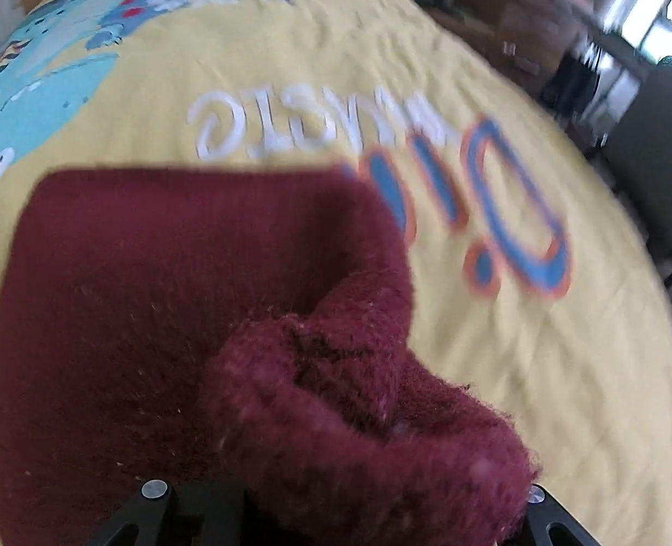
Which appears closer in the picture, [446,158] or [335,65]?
[446,158]

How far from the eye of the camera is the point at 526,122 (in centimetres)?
42.9

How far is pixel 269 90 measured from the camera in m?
0.327

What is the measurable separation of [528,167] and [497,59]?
1.307m

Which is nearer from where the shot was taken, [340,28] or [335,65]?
[335,65]

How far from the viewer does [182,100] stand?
0.984ft

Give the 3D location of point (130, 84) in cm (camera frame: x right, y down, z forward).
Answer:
(-25.7, -24.9, 31.7)

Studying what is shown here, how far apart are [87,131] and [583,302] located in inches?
21.03

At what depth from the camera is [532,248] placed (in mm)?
275

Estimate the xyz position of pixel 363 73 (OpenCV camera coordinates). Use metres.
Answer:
(0.035, -0.268, 0.388)

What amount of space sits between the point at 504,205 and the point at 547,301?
0.344 feet

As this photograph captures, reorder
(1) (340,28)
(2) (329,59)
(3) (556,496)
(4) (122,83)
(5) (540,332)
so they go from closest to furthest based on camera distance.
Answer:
(3) (556,496) < (5) (540,332) < (4) (122,83) < (2) (329,59) < (1) (340,28)

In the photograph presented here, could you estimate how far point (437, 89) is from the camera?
408mm

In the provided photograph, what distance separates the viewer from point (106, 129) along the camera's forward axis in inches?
10.55

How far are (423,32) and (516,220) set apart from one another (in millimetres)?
568

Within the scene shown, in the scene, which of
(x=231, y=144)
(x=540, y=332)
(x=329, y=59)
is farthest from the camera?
(x=329, y=59)

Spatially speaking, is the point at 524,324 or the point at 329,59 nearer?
the point at 524,324

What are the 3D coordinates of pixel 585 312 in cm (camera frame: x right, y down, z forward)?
(23.3, 3.0, 24.8)

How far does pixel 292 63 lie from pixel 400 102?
15.0 centimetres

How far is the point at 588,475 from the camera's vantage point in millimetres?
171

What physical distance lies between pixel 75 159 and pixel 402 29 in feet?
2.090

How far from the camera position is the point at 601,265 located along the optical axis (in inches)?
11.49

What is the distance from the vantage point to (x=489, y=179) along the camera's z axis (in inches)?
12.11
